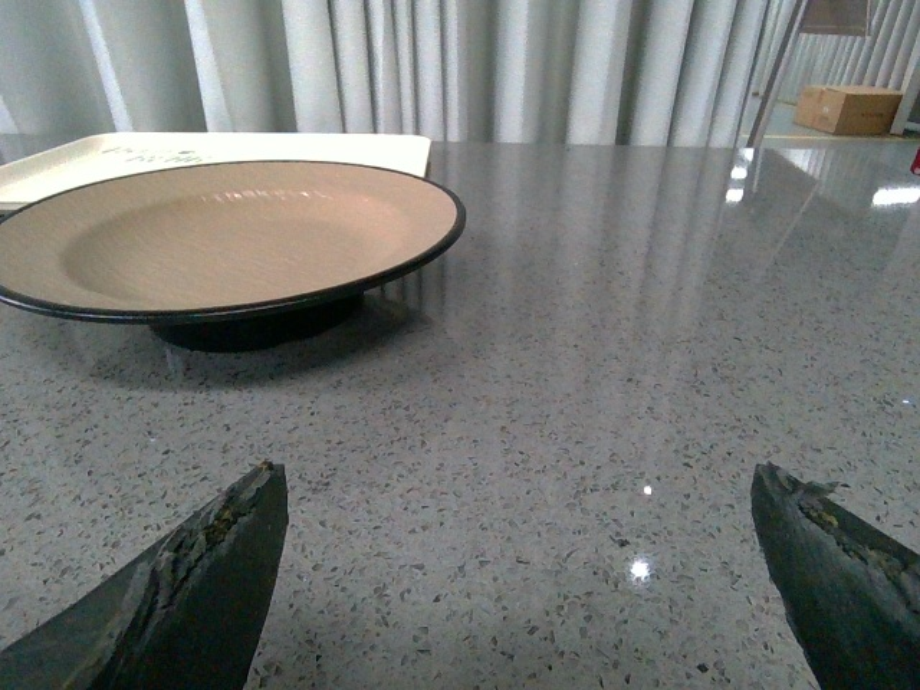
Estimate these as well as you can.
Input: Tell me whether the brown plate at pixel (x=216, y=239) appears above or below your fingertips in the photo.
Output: above
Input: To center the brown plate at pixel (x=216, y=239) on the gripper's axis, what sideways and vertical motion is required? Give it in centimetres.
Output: left: 15.2, down: 4.0
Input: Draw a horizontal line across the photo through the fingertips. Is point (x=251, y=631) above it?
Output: no
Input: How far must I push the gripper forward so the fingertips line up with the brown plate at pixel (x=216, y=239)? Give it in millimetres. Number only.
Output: 245
